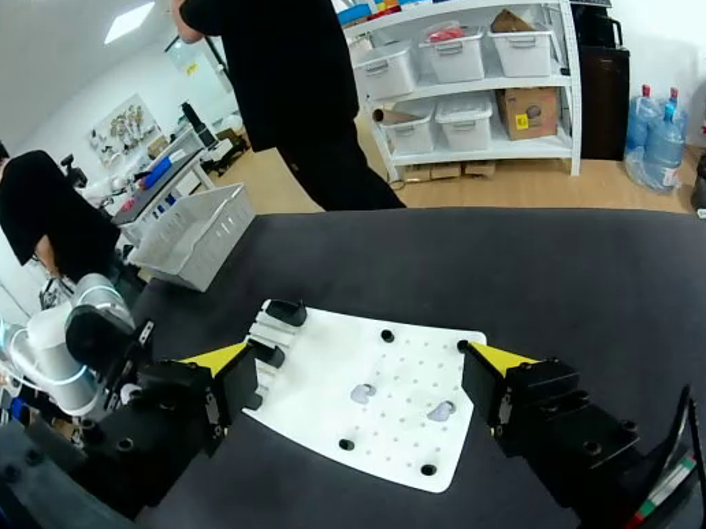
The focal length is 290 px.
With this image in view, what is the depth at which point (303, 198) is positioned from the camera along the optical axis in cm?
214.8

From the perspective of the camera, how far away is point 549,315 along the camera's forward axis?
0.23 metres

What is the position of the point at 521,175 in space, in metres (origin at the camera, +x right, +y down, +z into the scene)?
(0.955, -0.496, 1.384)

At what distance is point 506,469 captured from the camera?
16.9cm

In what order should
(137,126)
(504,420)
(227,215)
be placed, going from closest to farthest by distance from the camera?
(504,420), (227,215), (137,126)

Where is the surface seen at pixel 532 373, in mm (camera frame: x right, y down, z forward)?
(50, 32, 66)

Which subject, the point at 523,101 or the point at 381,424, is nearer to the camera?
the point at 381,424

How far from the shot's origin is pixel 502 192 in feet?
4.52

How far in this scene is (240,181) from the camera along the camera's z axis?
3.00 m

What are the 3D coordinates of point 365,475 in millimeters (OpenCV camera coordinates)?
(9, 195, 215)

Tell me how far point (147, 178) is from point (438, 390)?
2286 mm

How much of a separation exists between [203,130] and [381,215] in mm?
3984

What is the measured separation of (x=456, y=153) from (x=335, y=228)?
4.274 ft

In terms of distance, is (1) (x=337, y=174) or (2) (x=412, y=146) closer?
(1) (x=337, y=174)

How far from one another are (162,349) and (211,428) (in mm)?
520

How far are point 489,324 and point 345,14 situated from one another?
1.56m

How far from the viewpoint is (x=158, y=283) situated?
0.63 metres

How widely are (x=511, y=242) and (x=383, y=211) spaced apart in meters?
0.20

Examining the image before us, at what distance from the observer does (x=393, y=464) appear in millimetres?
210

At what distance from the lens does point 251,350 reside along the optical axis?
0.343 feet

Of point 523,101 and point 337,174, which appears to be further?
point 523,101

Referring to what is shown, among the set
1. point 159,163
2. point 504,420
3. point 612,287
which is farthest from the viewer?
point 159,163

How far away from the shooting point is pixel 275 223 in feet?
1.82
